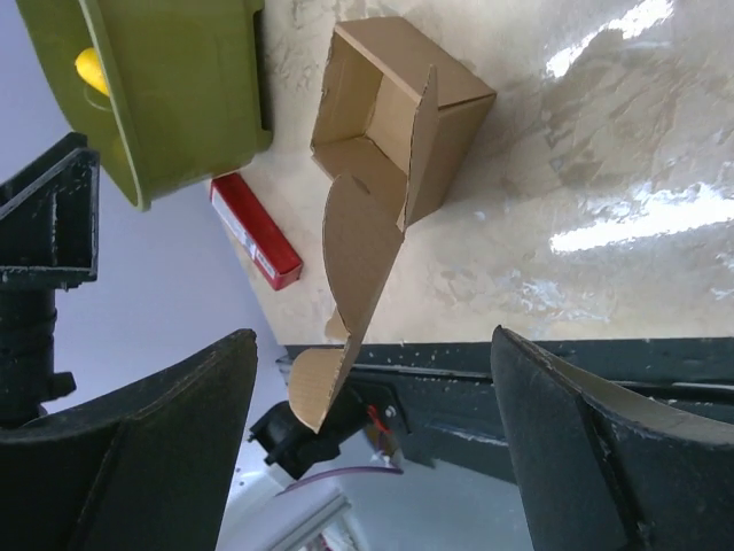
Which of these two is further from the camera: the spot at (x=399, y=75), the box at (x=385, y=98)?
The box at (x=385, y=98).
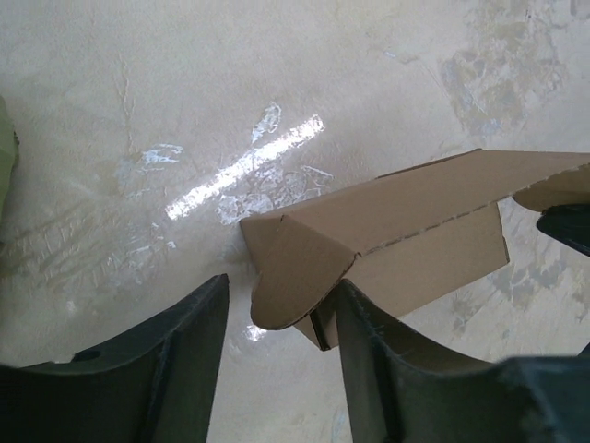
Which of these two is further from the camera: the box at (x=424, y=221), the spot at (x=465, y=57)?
The spot at (x=465, y=57).
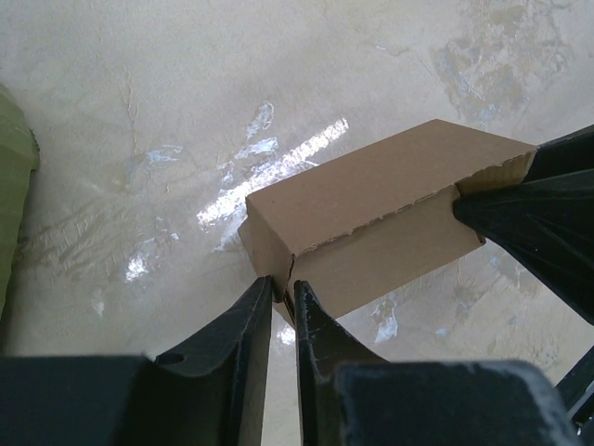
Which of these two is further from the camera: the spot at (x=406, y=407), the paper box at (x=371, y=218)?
The paper box at (x=371, y=218).
